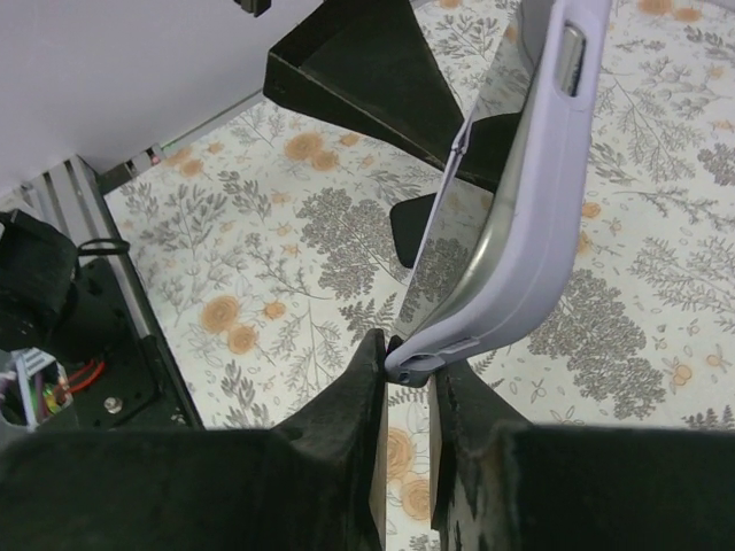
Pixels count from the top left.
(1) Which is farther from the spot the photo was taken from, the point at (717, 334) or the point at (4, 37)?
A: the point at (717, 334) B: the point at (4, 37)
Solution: B
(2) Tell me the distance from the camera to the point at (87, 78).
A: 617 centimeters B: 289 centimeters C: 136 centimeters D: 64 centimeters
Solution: D
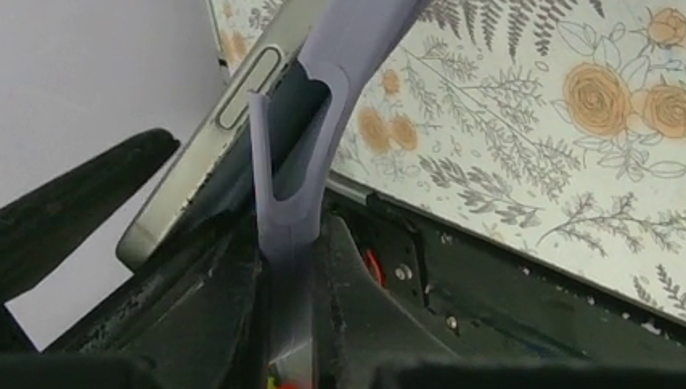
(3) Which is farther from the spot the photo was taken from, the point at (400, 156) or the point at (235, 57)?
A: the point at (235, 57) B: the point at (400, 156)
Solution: A
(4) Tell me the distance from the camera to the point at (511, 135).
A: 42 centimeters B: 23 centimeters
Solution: A
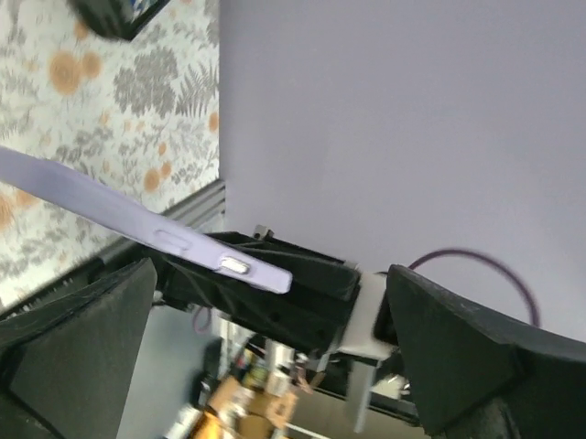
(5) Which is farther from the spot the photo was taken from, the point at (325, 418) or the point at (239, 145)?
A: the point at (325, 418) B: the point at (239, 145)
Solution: A
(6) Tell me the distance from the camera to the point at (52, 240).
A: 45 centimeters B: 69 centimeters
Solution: A
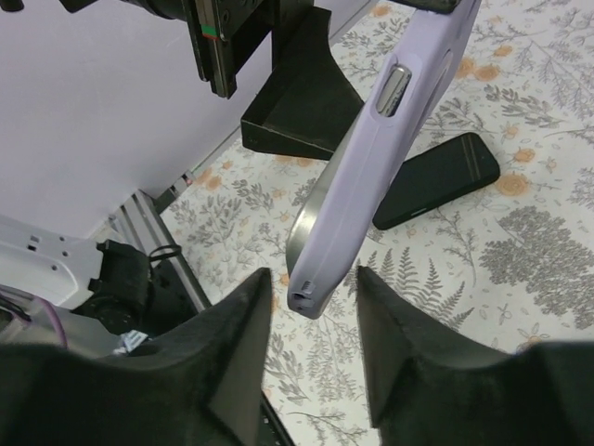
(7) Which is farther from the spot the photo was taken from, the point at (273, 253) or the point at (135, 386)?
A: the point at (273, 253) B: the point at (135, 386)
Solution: A
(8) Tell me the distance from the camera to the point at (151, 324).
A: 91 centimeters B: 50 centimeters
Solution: B
